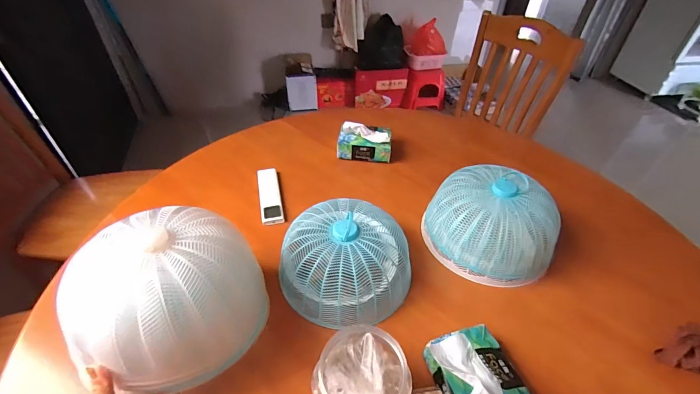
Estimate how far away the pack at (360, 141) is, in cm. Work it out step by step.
Endpoints: (336, 141), (391, 141)
True size ~ 14.0 cm
Size in the image = 391 - 336 = 55 px
Focal length ~ 340 px
Distance from the camera = focal length * true size / size in the image = 340 * 14.0 / 55 = 86.5 cm
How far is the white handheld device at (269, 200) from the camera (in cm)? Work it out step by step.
Endpoints: (265, 169), (273, 224)
True size ~ 12.8 cm
Size in the image = sqrt((273 - 265)**2 + (224 - 169)**2) = 56 px
Distance from the camera = focal length * true size / size in the image = 340 * 12.8 / 56 = 77.7 cm
